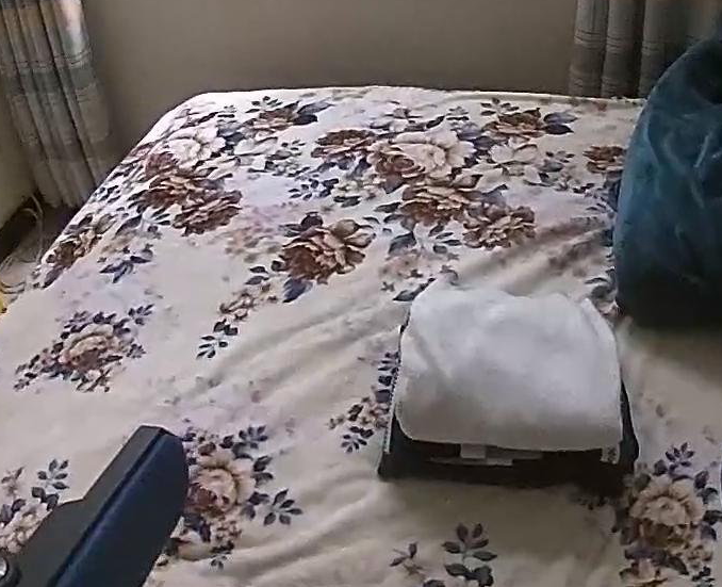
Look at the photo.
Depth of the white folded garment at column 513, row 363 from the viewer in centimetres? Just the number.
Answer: 73.6
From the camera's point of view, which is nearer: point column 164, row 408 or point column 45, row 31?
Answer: point column 164, row 408
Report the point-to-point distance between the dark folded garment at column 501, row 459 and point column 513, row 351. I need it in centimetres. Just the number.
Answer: 13.4
